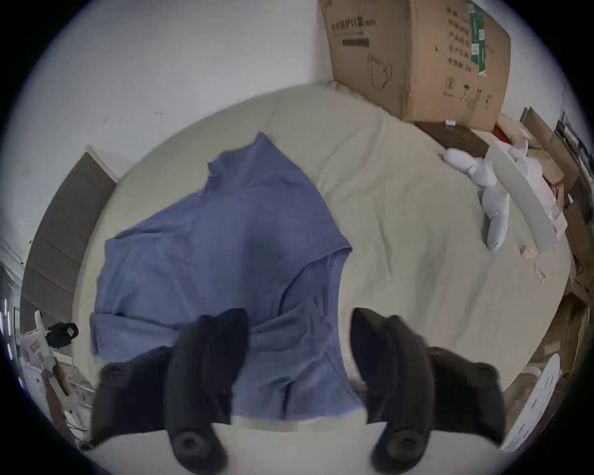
please estimate depth for the spot at (281, 157)
Use inches.
12.7
Which one is closer up, the spot at (288, 134) or the spot at (391, 190)?
spot at (391, 190)
distance from camera to the spot at (279, 342)? Use inches.
6.5
How far back from the lens is the spot at (214, 117)? Use inches.
25.1
